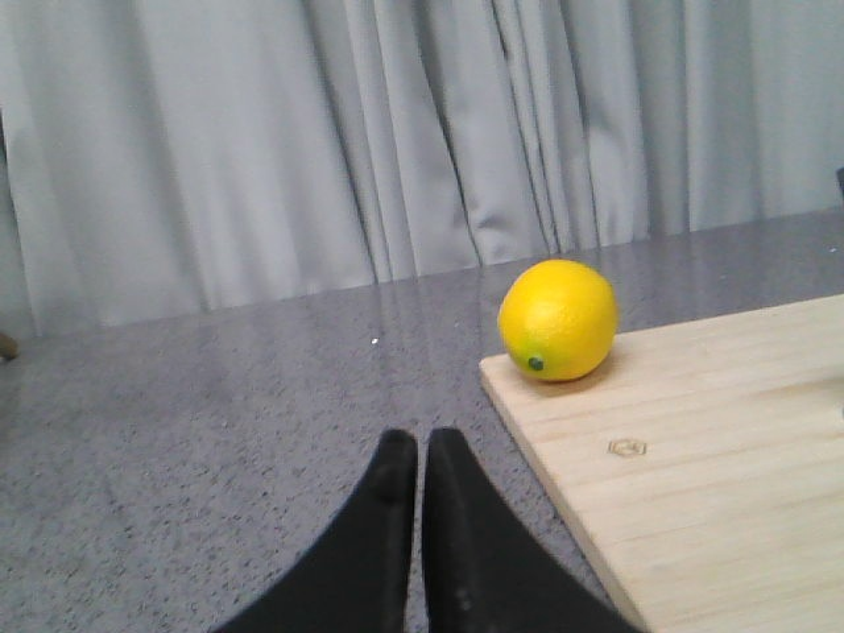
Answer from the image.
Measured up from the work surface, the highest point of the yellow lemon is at eight centimetres.
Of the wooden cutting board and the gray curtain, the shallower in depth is the wooden cutting board.
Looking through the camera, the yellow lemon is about thirty-five centimetres away.
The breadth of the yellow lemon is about seven centimetres.
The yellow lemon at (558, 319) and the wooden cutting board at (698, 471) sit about ten centimetres from each other.
